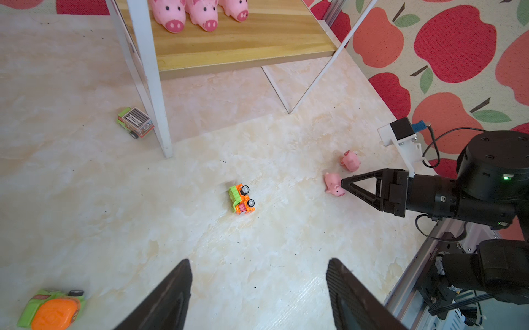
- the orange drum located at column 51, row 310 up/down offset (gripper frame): down: 11.2 centimeters
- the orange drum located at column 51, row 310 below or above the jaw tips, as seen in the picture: below
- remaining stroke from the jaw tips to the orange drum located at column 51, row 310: 3.9 centimeters
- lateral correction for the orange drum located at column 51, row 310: left
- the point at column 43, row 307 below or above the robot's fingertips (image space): below
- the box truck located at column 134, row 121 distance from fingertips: 28.0 centimeters
